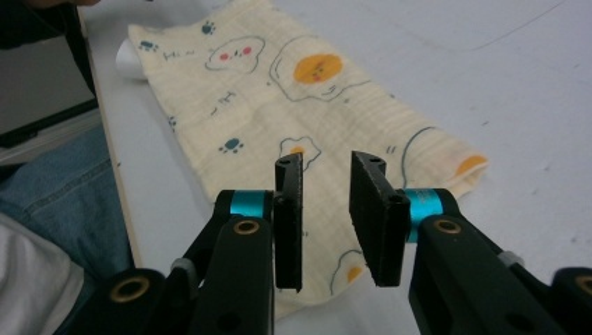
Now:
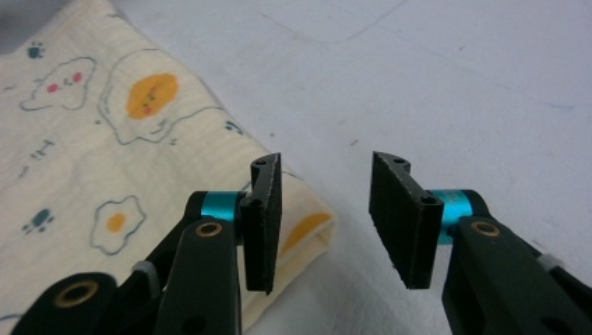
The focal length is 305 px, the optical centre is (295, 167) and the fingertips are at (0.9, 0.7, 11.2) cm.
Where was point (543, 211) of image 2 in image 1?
out of view
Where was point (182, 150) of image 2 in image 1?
[355, 106]
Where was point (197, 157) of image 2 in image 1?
[370, 111]
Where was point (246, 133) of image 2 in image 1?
[401, 102]
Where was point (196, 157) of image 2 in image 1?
[369, 111]
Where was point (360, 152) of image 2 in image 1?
[492, 130]
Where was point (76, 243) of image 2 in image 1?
[266, 163]
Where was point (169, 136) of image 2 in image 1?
[340, 97]
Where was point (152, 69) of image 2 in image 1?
[318, 50]
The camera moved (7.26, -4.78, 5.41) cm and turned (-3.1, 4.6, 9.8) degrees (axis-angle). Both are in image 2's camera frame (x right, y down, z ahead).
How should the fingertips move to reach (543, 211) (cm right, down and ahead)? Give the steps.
In image 1: out of view, so can't triangulate
Depth ≈ 12.1 cm
Right of the camera ≈ 10.0 cm
Down from the camera ≈ 1.8 cm
From the fingertips = (right, down, depth) − fingertips = (10.0, 1.8, 12.1) − (0.9, 0.7, 11.2) = (9.1, 1.1, 0.9) cm
Would the fingertips close on that exact spot? no
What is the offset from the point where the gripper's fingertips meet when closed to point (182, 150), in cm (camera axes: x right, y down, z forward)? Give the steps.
In image 1: (355, 106)
Lens distortion: small
Corrected for the turn = (355, 106) rotated by (3.1, -4.6, -9.8) degrees = (318, 82)
Parallax in x = 318 − 182 = 136 px
Pixels from centre = 318 − 295 = 23 px
Depth = (focal length × move right − pixels from centre × move ahead) / parallax = (305 × 7.26 − 23 × 5.41) / 136 = (2214.3 − 124.43) / 136 = 2089.87 / 136 = 15.4 cm
Right of the camera = (x − centre x) × depth / focal length = (182 − 295) × 15.4 / 305 = -5.7 cm
Down from the camera = (y − centre y) × depth / focal length = (150 − 167) × 15.4 / 305 = -0.9 cm
From the fingertips = (right, down, depth) − fingertips = (-5.7, -0.9, 15.4) − (0.9, 0.7, 11.2) = (-6.6, -1.6, 4.2) cm
Would the fingertips close on that exact spot? no
